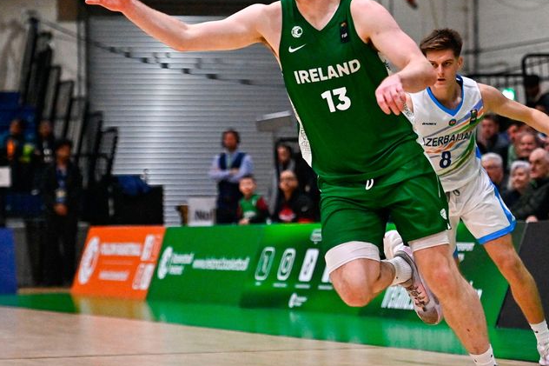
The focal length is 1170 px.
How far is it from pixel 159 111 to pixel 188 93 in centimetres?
73

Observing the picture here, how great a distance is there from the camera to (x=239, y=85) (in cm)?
2431

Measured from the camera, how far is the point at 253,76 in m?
24.4

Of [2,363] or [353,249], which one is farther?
[2,363]

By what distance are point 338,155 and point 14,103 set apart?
18.0 m

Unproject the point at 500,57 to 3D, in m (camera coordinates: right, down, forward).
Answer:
(4.53, -2.50, 23.40)

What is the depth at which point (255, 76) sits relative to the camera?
24.5 meters

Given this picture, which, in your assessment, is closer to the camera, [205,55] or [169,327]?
[169,327]

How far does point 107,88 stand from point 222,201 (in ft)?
21.6

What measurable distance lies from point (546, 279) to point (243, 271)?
469 cm

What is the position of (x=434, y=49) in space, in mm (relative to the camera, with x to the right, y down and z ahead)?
(942, -786, 6872)

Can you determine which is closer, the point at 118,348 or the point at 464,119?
the point at 464,119

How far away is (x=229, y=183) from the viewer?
1830 centimetres

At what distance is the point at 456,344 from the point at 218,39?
4224 millimetres

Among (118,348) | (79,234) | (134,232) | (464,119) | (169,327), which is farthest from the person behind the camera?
(79,234)

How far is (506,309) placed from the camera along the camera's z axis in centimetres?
1026

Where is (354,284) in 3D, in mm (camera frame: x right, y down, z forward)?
(370, 468, 5417)

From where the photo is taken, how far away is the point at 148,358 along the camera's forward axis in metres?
8.12

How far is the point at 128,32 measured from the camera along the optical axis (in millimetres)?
24016

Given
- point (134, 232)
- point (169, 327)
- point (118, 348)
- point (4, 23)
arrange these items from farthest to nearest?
1. point (4, 23)
2. point (134, 232)
3. point (169, 327)
4. point (118, 348)

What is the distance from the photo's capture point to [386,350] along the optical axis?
8.52 metres

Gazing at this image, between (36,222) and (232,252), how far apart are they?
598cm

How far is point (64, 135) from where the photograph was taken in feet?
69.7
